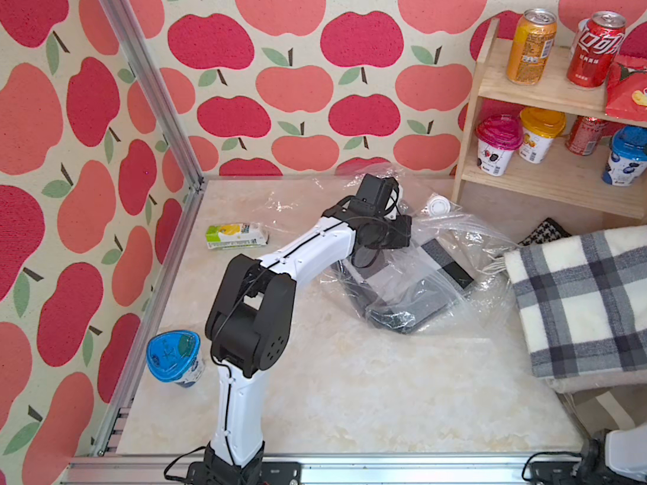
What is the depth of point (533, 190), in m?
0.93
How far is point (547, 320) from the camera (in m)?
0.84
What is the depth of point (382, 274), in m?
1.00
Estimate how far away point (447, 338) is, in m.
0.94
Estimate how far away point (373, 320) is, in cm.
90.1
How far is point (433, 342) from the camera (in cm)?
92.8
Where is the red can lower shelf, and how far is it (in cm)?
(583, 135), 93.0 cm
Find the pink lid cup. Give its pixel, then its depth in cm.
(497, 135), 86.8 cm
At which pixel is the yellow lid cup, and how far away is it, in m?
(540, 126), 0.895 m
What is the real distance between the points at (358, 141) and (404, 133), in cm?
12.8
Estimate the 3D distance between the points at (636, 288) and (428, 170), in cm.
65.4
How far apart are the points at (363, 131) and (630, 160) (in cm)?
62.6
